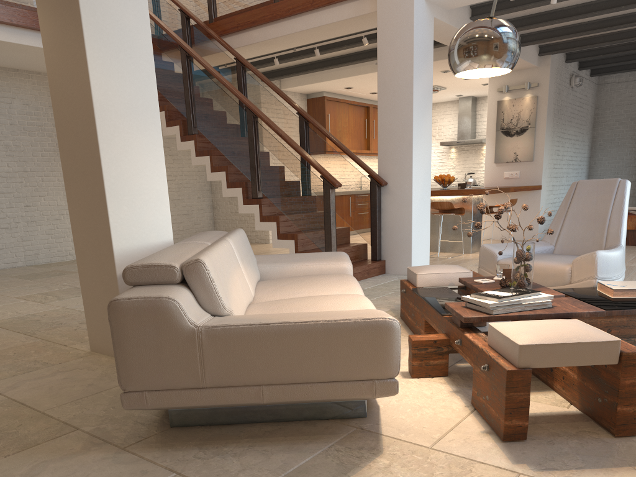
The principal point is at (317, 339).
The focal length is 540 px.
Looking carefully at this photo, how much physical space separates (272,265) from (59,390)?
1.68 metres

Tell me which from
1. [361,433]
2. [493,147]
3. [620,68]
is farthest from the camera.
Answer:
[620,68]

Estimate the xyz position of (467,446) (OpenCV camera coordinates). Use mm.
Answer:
(594, 427, 2152)

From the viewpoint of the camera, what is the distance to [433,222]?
8.16 metres

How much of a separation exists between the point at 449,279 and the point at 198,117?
4122 millimetres

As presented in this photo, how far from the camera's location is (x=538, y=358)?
209cm

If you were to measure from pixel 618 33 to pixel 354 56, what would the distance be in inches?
152

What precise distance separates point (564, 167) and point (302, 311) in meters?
9.18

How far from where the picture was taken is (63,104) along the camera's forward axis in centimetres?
319

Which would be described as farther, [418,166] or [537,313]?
[418,166]

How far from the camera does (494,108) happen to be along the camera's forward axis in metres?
9.23

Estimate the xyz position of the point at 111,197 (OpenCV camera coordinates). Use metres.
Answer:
(-1.21, -0.84, 3.18)

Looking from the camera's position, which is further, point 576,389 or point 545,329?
point 576,389

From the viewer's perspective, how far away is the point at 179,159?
10440 mm

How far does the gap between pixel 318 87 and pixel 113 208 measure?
8.05 metres

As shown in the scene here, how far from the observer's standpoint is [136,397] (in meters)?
2.12

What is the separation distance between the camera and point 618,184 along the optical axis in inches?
166

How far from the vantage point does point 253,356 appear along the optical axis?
2093 mm

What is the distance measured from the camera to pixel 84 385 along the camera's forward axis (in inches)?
119

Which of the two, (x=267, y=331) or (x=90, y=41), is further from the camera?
(x=90, y=41)

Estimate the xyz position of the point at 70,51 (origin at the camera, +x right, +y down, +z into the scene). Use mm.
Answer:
(-1385, -1613, 3030)

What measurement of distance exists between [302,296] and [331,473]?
1.46m

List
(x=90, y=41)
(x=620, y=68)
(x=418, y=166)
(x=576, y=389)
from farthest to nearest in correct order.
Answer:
(x=620, y=68), (x=418, y=166), (x=90, y=41), (x=576, y=389)
